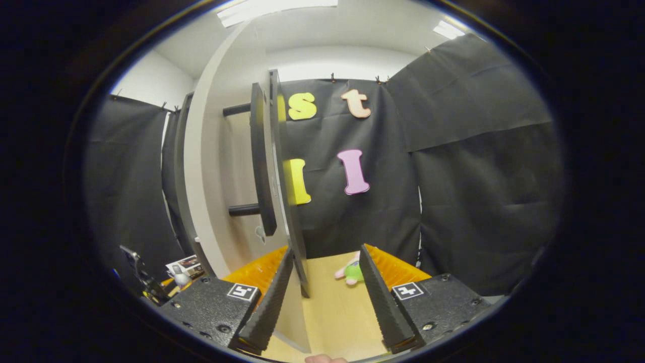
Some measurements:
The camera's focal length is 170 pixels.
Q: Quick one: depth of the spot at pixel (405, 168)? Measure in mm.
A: 980 millimetres
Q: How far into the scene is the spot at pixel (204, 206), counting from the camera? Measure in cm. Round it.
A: 11 centimetres
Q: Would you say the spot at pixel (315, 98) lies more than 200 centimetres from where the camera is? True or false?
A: false
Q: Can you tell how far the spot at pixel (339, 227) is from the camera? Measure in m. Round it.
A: 0.99 metres
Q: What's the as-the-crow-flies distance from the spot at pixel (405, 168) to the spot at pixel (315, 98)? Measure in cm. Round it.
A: 86 centimetres
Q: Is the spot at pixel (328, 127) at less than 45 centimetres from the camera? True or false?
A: false
